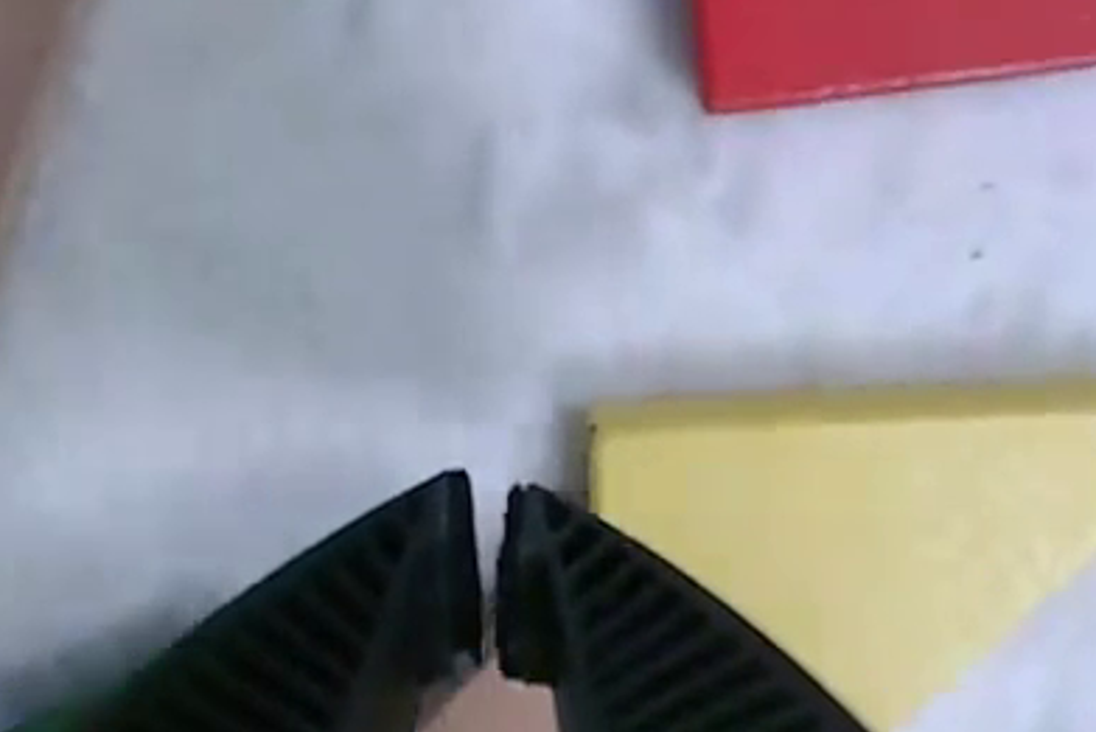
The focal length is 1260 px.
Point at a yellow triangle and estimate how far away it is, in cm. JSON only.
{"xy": [873, 503], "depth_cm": 12.8}
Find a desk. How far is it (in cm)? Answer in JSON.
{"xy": [396, 141], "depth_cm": 12.8}
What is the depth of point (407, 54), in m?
0.125
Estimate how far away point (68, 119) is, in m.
0.128
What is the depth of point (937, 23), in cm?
11.4
